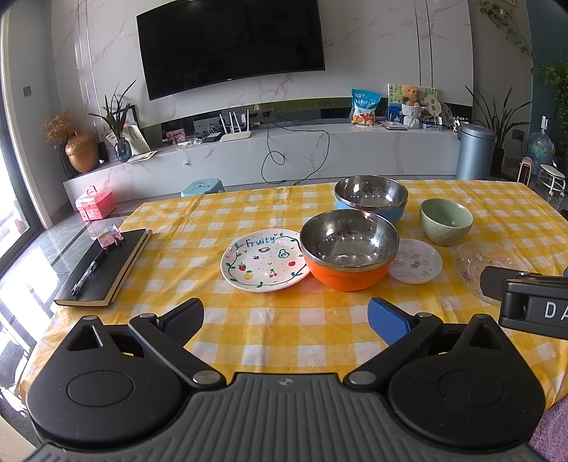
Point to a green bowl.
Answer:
[446, 220]

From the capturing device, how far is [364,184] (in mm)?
469

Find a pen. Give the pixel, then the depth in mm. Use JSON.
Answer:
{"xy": [88, 274], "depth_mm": 389}

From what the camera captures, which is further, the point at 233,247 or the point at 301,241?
the point at 233,247

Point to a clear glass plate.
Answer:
[479,262]

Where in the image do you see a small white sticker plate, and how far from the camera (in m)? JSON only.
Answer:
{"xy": [417, 261], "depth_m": 0.372}

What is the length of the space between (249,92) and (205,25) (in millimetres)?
595

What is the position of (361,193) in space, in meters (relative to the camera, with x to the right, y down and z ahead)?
(0.139, -0.080, 0.465)

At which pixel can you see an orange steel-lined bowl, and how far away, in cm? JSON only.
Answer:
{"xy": [350, 248], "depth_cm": 35.5}

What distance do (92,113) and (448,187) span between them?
7.953 ft

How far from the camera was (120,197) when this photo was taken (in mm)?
1774

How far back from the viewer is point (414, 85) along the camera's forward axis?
1.487 metres

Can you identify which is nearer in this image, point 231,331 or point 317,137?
point 231,331

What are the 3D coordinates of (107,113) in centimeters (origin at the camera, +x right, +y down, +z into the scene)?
(-131.3, -91.9, 148.3)

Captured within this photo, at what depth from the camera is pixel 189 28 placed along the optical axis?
1248 millimetres

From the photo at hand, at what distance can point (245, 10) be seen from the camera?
1189mm

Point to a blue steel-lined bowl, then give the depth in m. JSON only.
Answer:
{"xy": [371, 197], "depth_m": 0.462}

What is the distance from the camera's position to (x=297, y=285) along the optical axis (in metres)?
0.367

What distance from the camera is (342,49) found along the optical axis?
1.396 metres

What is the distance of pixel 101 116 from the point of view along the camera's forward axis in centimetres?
154.8

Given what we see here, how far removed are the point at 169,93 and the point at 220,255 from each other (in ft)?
5.365

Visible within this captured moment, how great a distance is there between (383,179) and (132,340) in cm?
47.9

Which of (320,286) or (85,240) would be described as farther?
(85,240)
